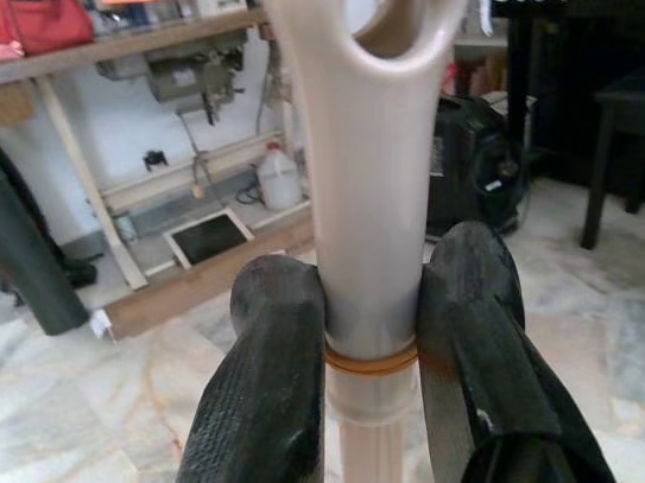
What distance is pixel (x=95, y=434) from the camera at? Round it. 43 in
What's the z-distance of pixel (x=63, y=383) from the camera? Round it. 49 in
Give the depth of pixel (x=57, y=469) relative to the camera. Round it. 41 in
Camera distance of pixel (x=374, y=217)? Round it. 3 in
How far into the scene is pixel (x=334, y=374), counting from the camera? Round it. 4 in
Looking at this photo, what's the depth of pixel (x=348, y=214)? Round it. 3 in
